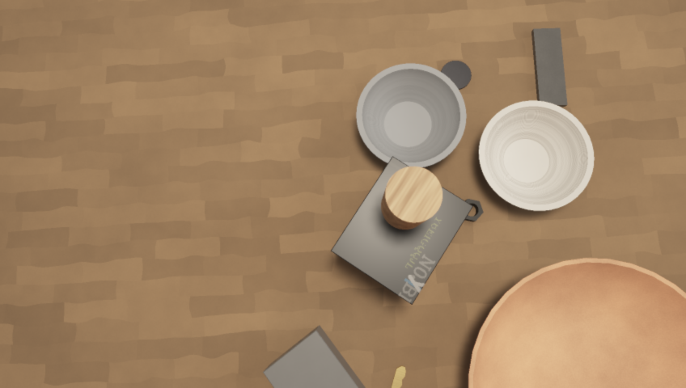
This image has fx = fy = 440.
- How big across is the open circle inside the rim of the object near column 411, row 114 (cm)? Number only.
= 7.6
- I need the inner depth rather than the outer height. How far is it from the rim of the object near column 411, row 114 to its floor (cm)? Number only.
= 2.3
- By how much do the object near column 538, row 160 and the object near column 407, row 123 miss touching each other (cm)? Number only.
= 1.4
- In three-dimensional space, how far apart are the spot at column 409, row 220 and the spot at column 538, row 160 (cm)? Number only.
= 17.2
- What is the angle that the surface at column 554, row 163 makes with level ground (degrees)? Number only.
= 38
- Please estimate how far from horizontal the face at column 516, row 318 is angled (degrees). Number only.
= 35
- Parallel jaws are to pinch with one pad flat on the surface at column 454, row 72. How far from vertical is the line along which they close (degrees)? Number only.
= 0
